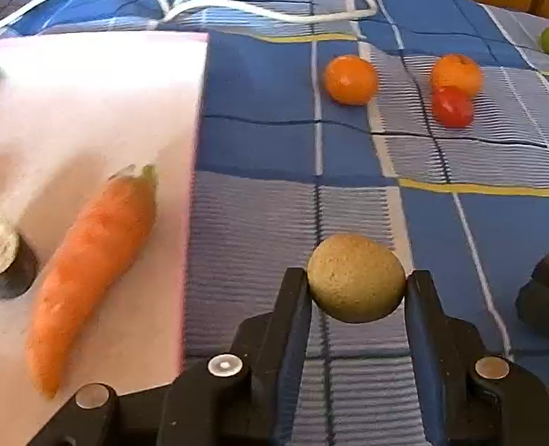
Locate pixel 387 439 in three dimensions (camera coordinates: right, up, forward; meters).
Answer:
(0.038, -0.082, 0.147)

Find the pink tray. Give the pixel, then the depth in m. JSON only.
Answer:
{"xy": [87, 97], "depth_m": 0.270}

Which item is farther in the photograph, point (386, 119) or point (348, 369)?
point (386, 119)

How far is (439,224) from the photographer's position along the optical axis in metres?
0.222

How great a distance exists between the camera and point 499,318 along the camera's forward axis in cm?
18.2

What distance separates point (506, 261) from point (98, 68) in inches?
11.44

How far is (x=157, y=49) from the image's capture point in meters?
0.279

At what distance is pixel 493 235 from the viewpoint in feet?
0.712

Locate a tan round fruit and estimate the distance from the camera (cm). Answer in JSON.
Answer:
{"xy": [356, 278], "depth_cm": 11.0}

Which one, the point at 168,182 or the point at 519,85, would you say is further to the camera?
the point at 519,85

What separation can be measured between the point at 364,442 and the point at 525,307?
0.296 ft

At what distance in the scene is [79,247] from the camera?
0.551 ft

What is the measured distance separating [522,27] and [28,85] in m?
0.492

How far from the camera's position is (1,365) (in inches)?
6.09

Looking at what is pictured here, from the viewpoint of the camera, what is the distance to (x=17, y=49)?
0.891 feet

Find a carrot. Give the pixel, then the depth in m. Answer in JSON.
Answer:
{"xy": [90, 276], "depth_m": 0.165}

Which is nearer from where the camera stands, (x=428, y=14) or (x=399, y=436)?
(x=399, y=436)

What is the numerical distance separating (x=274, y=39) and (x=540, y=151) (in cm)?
22.2

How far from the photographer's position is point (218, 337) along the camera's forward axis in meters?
0.175

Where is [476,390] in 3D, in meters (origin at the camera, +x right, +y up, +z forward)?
(0.037, -0.033, 0.074)
